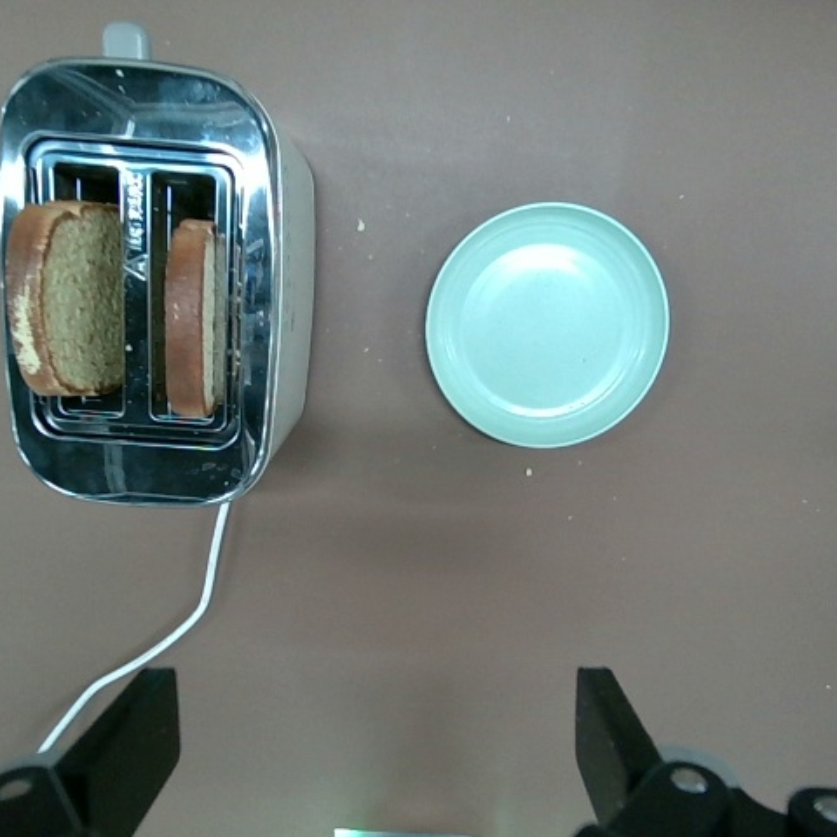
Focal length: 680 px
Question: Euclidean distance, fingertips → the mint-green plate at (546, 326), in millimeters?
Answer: Around 439 mm, I'd say.

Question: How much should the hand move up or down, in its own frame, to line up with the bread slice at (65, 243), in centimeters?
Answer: It's 14.0 cm up in the gripper's frame.

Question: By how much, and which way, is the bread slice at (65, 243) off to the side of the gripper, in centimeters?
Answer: 17.3 cm to the left or so.

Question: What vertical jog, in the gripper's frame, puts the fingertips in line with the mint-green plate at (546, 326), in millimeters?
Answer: Move 109 mm up.

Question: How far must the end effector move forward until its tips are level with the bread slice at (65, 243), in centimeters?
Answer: Something like 19.2 cm.

